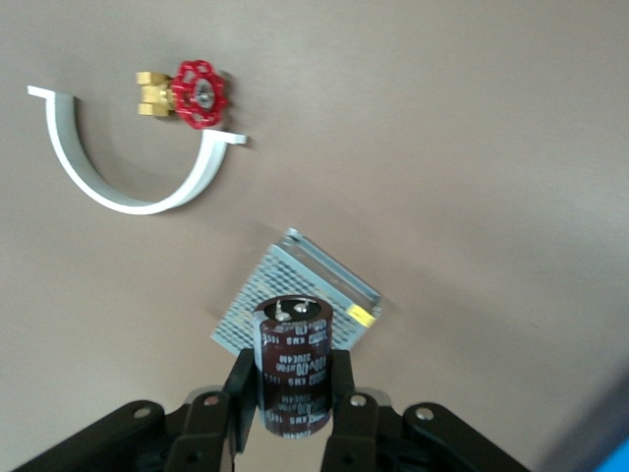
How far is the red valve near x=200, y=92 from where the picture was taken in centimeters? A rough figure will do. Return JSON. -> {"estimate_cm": 29}
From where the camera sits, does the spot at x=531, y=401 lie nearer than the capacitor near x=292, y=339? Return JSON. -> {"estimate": false}
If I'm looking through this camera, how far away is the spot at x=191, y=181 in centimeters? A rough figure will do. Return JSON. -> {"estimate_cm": 32}
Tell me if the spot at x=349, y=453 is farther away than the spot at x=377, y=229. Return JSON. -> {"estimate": false}
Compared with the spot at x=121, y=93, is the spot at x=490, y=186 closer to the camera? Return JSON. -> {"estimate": true}
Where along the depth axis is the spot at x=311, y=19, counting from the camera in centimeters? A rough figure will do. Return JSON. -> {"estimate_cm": 29}
